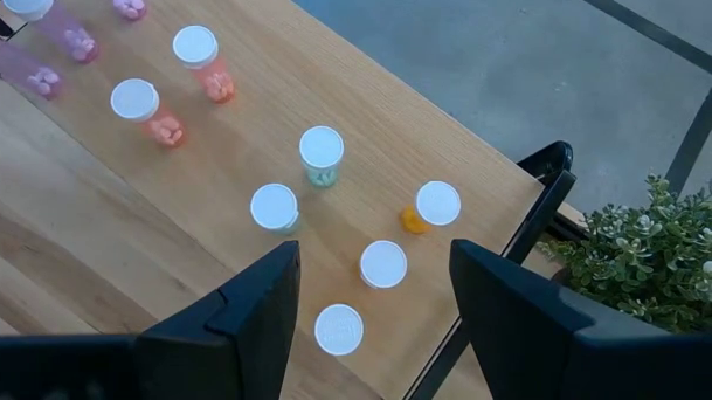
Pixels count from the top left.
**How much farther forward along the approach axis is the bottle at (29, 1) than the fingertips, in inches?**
6.6 in

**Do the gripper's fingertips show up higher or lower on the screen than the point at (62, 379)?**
higher

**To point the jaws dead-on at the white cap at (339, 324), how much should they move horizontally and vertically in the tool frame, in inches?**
0.5 in left, 3.3 in down

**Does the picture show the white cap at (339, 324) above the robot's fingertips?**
no

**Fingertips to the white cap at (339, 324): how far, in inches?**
4.3 in

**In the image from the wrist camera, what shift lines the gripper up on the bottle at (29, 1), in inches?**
8.3 in left, 3.3 in up

